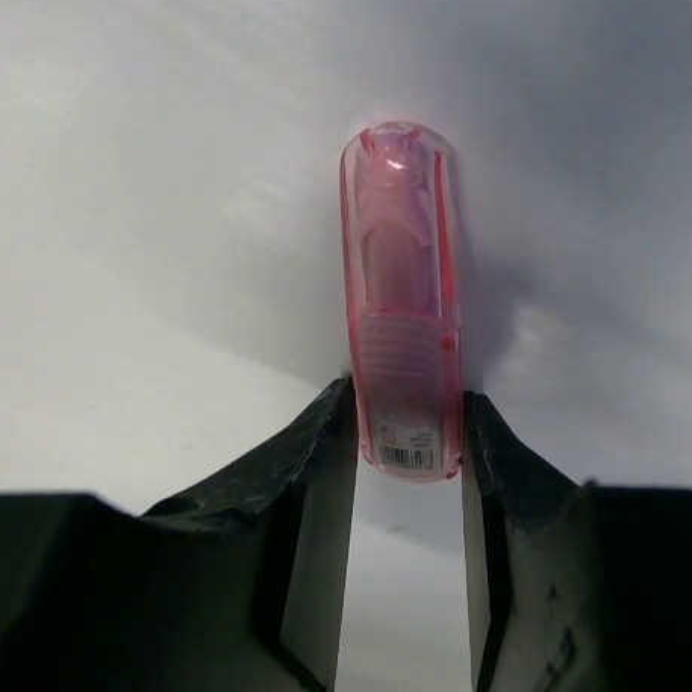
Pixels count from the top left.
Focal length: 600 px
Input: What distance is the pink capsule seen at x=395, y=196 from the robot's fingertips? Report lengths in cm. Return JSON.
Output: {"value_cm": 5.4}
